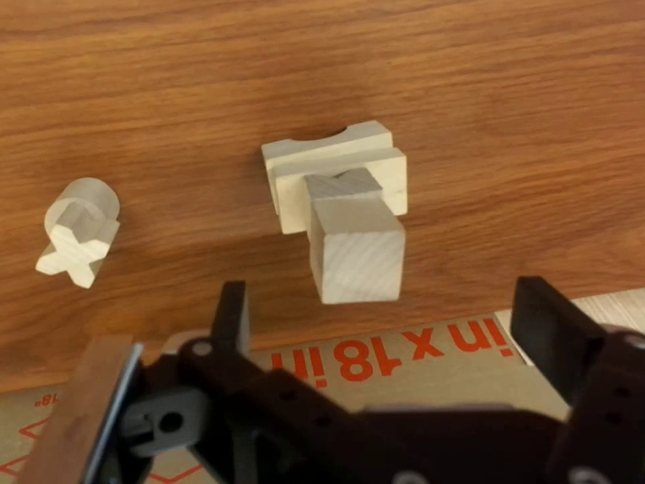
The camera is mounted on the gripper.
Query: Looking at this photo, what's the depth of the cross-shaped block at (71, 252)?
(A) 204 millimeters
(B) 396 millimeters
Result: A
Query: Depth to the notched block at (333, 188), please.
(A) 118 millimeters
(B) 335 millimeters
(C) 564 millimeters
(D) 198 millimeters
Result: D
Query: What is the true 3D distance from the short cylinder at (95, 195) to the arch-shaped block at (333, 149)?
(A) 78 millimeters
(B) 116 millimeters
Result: B
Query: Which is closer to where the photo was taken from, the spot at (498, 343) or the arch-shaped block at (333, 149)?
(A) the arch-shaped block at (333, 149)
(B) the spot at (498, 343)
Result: A
